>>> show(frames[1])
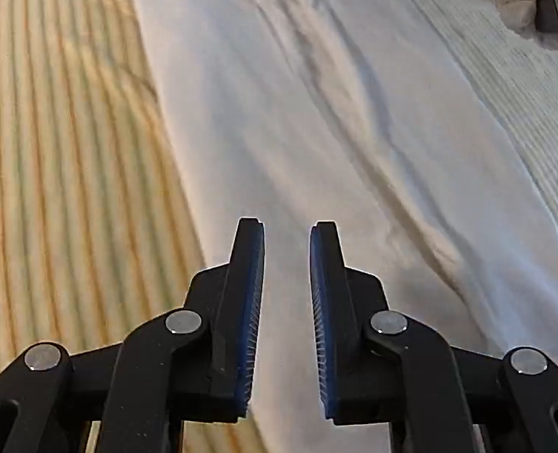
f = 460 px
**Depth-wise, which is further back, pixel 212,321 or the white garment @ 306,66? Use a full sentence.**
Of pixel 212,321 and the white garment @ 306,66, the more remote from the camera is the white garment @ 306,66.

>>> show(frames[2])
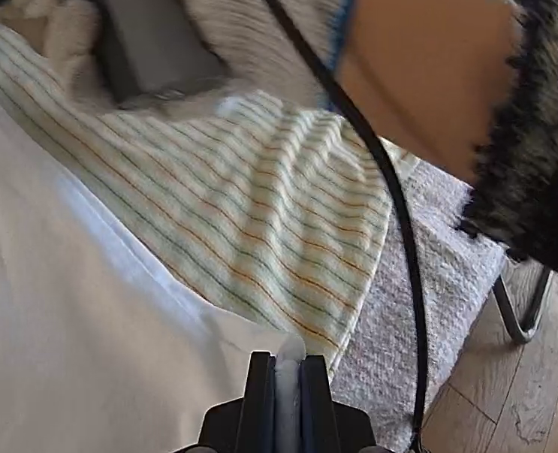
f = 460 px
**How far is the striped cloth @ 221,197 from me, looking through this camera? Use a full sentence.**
As far as I can tell, the striped cloth @ 221,197 is 20.6cm from the camera.

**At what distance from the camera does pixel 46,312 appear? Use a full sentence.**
From where the picture was taken, pixel 46,312 is about 13.7cm away.

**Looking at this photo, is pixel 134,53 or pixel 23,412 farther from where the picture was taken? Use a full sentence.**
Comparing how far pixel 134,53 and pixel 23,412 are from the camera, the farther is pixel 134,53.

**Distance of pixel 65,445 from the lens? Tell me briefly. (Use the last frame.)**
Pixel 65,445 is at a depth of 11.3cm.

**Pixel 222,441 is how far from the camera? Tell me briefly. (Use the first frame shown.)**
Pixel 222,441 sits 15.4cm from the camera.

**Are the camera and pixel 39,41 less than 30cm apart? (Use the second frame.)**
yes

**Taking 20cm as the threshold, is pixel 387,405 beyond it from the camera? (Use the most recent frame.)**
no

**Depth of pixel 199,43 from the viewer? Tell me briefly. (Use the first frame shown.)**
The camera sees pixel 199,43 at a depth of 23.6cm.

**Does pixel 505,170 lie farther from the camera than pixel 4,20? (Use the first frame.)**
yes

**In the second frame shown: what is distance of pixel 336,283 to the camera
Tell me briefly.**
Pixel 336,283 lies at roughly 19.3cm from the camera.

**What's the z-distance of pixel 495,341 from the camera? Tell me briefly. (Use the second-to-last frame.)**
Pixel 495,341 lies at roughly 20.5cm from the camera.

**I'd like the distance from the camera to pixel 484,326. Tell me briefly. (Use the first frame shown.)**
The z-distance from the camera to pixel 484,326 is 20.7cm.

